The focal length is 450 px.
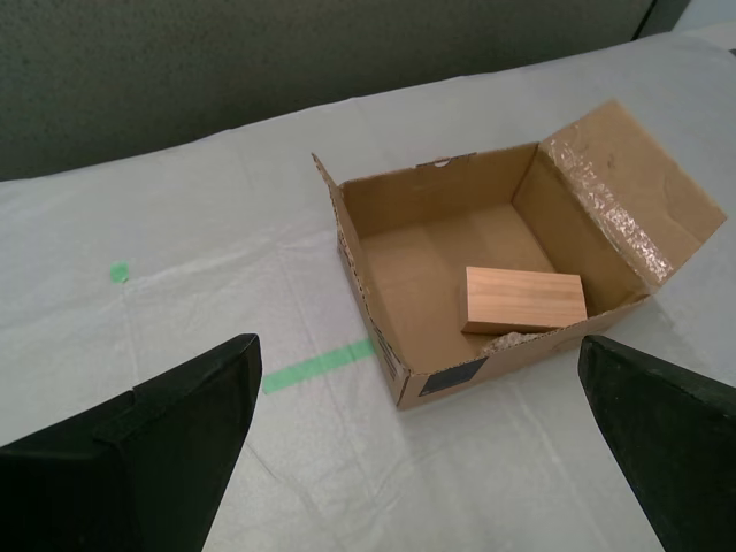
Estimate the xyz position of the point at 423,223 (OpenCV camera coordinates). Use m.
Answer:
(0.057, -0.069, 0.533)

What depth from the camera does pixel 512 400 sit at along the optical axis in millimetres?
441

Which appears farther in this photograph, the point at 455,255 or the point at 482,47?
the point at 482,47

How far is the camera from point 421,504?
0.391 metres

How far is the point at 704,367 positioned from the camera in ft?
1.536

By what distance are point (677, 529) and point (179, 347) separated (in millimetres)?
450

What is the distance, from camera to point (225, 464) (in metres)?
0.088

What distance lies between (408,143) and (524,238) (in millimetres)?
209

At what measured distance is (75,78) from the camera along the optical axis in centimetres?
72.5

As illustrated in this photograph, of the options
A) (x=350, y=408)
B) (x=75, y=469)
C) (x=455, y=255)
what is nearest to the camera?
(x=75, y=469)

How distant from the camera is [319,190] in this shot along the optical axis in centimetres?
56.3

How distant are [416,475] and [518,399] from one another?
0.124 meters

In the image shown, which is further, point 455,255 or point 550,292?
point 455,255

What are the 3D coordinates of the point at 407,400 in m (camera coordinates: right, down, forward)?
(0.029, 0.107, 0.406)

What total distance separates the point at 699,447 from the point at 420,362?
0.383 m

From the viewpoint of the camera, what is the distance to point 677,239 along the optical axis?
0.377 m

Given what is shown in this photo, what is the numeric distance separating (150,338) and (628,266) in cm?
46.6

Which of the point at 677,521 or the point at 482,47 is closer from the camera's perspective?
the point at 677,521

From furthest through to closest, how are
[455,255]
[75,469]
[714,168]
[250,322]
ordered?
[714,168]
[455,255]
[250,322]
[75,469]

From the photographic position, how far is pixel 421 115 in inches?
25.53

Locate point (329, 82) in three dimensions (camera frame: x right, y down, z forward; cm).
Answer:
(-9.1, -39.4, 88.5)

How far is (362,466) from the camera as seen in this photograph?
405 mm

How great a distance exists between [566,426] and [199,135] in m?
0.819
